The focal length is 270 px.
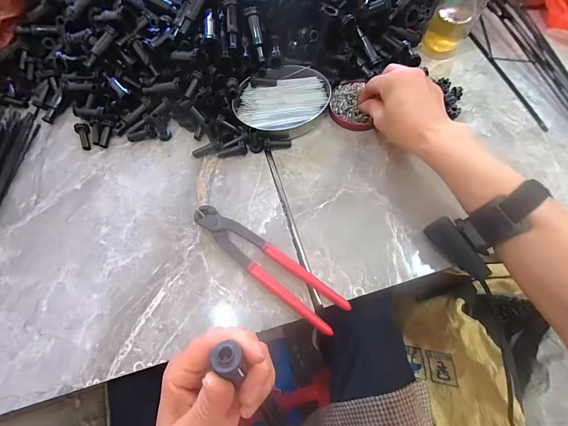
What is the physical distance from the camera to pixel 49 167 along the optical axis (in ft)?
1.211

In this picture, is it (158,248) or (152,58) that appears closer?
(158,248)

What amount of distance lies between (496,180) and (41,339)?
0.493 m

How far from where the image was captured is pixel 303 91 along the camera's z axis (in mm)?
382

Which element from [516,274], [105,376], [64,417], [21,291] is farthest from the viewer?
[64,417]

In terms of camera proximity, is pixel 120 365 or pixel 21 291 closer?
pixel 120 365

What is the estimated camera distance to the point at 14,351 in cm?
28.4

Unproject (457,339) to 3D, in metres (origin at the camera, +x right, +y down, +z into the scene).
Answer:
(0.269, 0.196, 0.414)

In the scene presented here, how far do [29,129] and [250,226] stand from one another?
14.20 inches

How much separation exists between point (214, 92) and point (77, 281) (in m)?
0.289

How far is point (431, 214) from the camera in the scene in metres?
0.325

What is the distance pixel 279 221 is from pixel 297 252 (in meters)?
0.045

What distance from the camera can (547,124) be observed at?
0.363 metres

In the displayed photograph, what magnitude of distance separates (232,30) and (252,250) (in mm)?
287

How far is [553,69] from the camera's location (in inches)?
14.88

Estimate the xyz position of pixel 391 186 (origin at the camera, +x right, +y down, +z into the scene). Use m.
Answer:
(0.138, -0.034, 0.344)

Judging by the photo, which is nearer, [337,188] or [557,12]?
[337,188]

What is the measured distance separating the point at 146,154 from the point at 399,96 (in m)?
0.330

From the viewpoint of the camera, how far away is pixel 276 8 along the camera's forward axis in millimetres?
360

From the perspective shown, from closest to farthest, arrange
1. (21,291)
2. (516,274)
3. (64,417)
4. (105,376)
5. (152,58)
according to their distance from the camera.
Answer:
(516,274), (105,376), (21,291), (152,58), (64,417)

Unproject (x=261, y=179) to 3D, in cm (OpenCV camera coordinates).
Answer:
(-3.0, -4.4, 35.2)

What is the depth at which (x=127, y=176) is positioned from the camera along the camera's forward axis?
363 mm

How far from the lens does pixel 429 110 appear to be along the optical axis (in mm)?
284
